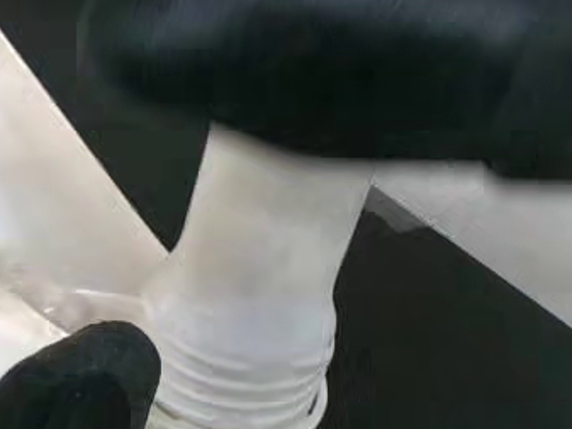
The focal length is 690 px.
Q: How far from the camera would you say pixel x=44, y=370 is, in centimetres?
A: The camera is 7.6 cm from pixel x=44, y=370.
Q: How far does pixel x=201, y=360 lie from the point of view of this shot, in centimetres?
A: 18.7 cm from the camera.
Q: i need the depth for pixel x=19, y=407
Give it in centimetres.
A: Looks like 6.9 cm.
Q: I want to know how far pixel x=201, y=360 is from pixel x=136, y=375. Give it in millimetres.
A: 98 mm or so.
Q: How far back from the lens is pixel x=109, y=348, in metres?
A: It's about 0.088 m away.
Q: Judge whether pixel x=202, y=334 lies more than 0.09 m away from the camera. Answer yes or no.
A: yes
